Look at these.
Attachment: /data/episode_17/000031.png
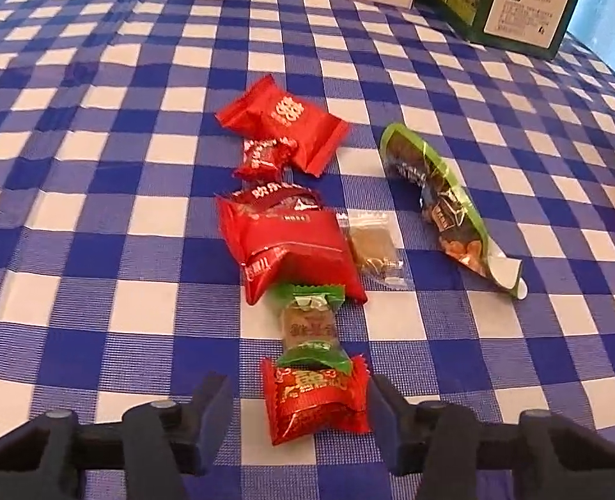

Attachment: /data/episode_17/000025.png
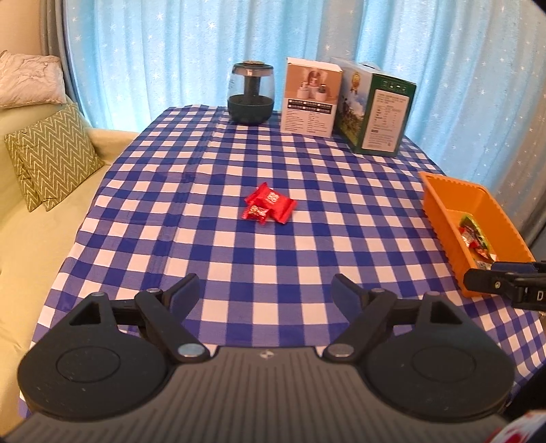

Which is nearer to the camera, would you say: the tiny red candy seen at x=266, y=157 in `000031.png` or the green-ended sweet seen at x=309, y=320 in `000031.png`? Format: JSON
{"value": "green-ended sweet"}
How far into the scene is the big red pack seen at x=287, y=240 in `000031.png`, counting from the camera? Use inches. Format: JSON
{"value_in": 8}
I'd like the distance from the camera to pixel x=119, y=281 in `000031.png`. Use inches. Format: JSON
{"value_in": 8}
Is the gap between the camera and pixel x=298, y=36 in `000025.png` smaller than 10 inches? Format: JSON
{"value": false}
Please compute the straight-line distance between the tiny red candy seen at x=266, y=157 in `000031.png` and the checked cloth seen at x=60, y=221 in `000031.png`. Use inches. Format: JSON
{"value_in": 4}
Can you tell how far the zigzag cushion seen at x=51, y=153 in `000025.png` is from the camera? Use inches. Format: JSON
{"value_in": 30}
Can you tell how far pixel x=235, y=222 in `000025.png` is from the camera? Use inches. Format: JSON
{"value_in": 15}
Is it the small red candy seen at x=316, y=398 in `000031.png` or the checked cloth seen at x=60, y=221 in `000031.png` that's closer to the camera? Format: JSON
{"value": "small red candy"}
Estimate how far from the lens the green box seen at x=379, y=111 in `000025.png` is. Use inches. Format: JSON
{"value_in": 20}
